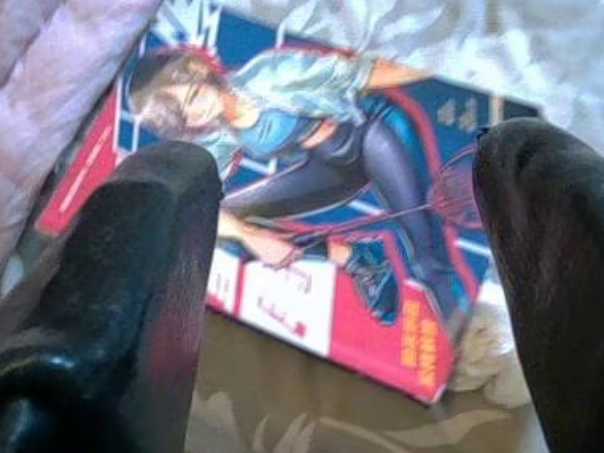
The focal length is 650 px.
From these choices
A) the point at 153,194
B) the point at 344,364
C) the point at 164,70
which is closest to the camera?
the point at 153,194

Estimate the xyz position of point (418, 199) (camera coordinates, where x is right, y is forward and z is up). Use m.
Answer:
(0.054, 0.292, 0.012)

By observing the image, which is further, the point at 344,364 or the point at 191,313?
the point at 344,364

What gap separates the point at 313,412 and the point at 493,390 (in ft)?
0.269

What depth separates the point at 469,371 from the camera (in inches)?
10.59

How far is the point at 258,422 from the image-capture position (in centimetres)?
30.7

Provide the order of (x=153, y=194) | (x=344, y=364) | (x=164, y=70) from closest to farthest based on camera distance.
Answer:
1. (x=153, y=194)
2. (x=344, y=364)
3. (x=164, y=70)

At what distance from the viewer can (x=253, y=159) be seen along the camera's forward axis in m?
0.310

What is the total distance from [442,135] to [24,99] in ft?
0.668

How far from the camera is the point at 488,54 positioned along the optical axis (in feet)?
1.070

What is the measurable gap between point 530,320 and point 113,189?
0.177ft

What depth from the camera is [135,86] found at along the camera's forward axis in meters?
0.329

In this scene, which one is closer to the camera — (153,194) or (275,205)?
(153,194)

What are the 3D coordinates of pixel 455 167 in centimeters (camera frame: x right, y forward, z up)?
(7.1, 29.4, 2.7)

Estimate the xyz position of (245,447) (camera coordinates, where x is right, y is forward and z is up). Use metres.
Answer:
(-0.028, 0.319, -0.111)

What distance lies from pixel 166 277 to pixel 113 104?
280mm

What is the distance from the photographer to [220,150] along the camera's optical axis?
0.314 metres

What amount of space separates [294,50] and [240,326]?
0.464 feet

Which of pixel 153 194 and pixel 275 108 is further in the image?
pixel 275 108

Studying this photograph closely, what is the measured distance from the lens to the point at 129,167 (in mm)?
78

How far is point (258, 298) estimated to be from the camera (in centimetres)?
28.9

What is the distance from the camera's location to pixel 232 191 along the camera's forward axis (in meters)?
0.306

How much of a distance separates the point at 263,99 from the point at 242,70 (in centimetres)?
2.0
